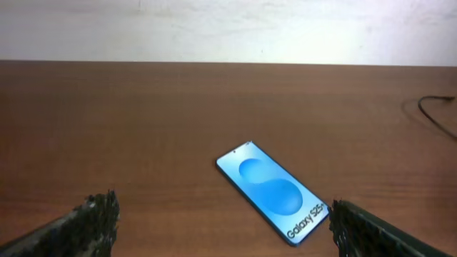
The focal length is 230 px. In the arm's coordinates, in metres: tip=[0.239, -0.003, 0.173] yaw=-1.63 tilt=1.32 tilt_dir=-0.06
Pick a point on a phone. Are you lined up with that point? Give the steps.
Phone: at (289, 206)
Spot straight below the gripper: below the image
Gap right in the image ≈ 0.083 m
Gap up in the image ≈ 0.112 m
Image right, in the arm's axes = (cos(yaw), sin(yaw)) = (cos(-1.63), sin(-1.63)) = (-0.059, -0.998)
Image up, in the arm's axes = (-sin(yaw), cos(yaw)) = (0.998, -0.059)
Move = gap right × image right + gap up × image up = 0.083 × (-0.059, -0.998) + 0.112 × (0.998, -0.059) = (0.107, -0.089) m
Goal = tip + move = (0.239, -0.003) + (0.107, -0.089) = (0.346, -0.092) m
Distance to move = √(0.107² + (-0.089)²) = 0.139 m
Lined up (within 0.02 m)? 0.139 ≥ 0.02, so no
